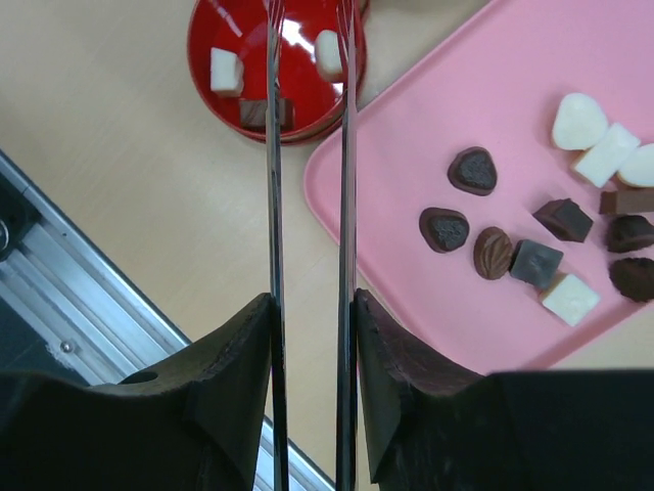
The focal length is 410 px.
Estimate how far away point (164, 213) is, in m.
0.302
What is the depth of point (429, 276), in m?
0.285
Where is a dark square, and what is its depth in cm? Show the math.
Location: (536, 261)
Edge pixels: (514, 256), (555, 272)
Apparent size = √((555 − 514)² + (272 − 256)²) = 44 px
Physical size ≈ 2.8 cm
Distance from the camera = focal length × physical size / apparent size = 410 × 2.8 / 44 = 26.1 cm
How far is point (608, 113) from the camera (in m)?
0.257
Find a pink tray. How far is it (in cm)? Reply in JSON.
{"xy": [488, 89], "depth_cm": 26.3}
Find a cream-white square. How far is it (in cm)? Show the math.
Location: (570, 299)
Edge pixels: (555, 284), (586, 315)
Apparent size = √((586 − 555)² + (315 − 284)²) = 44 px
Physical size ≈ 2.9 cm
Distance from the camera = focal length × physical size / apparent size = 410 × 2.9 / 44 = 27.0 cm
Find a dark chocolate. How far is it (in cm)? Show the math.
Location: (444, 227)
Edge pixels: (419, 227), (467, 235)
Apparent size = √((467 − 419)² + (235 − 227)²) = 49 px
Physical size ≈ 3.2 cm
Distance from the camera = focal length × physical size / apparent size = 410 × 3.2 / 49 = 26.8 cm
